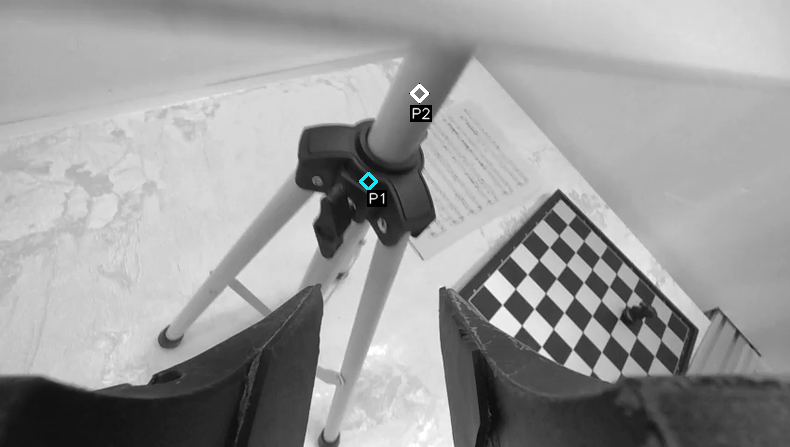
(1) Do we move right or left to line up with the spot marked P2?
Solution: It's right for the spot marked P2.
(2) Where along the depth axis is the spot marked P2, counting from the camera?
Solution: Depth: 131 millimetres.
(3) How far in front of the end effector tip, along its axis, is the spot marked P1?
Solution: Still 33 millimetres.
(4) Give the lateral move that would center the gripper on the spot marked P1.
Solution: Best guess: 4 millimetres left.
